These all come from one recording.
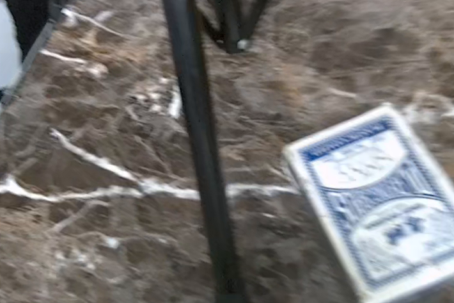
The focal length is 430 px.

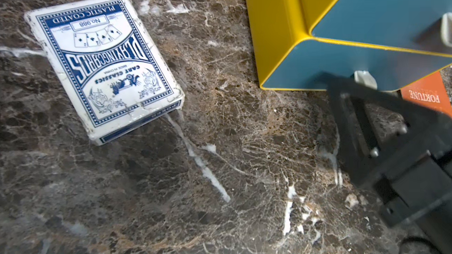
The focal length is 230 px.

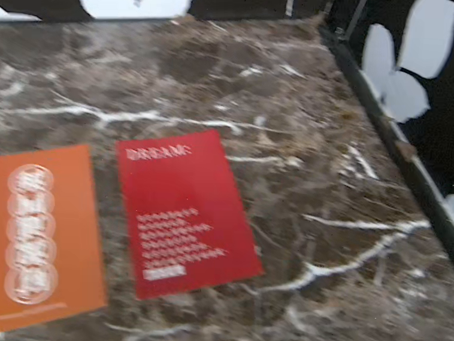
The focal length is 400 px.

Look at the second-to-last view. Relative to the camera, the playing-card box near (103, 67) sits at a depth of sixteen centimetres.
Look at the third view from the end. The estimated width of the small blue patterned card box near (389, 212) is seven centimetres.
